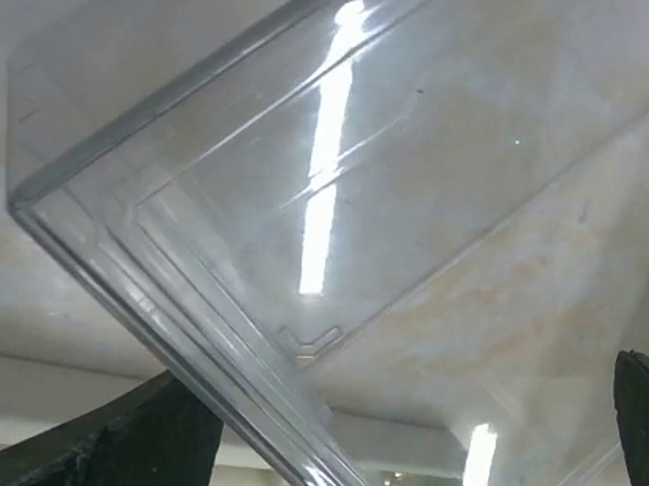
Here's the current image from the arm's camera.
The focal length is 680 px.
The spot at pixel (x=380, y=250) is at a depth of 233 millimeters.
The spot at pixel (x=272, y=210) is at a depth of 212 millimeters.
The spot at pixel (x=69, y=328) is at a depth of 204 millimeters.
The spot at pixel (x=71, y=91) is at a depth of 180 millimeters.
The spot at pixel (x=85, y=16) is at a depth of 175 millimeters.
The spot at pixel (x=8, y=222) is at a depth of 187 millimeters.
